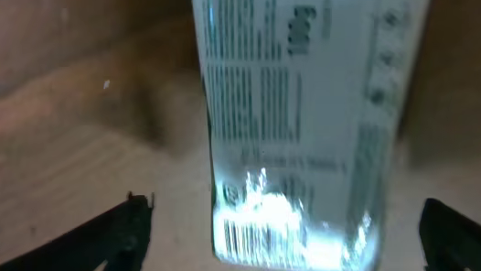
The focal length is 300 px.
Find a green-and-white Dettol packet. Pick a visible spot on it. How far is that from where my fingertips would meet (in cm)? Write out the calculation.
Where the fingertips would meet: at (282, 222), depth ≈ 9.5 cm
Green-and-white Dettol packet: at (309, 31), depth ≈ 6.6 cm
Ahead = object depth - fingertip depth = 6.6 - 9.5 = -2.9 cm
Right of the fingertips ≈ 0.6 cm
Down from the fingertips ≈ -5.3 cm
Total distance = sqrt(ahead^2 + right^2 + down^2) = sqrt((-2.9)^2 + 0.6^2 + (-5.3)^2) = 6.1 cm
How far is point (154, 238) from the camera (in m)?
0.13
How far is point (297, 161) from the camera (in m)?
0.08
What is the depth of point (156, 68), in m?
0.10
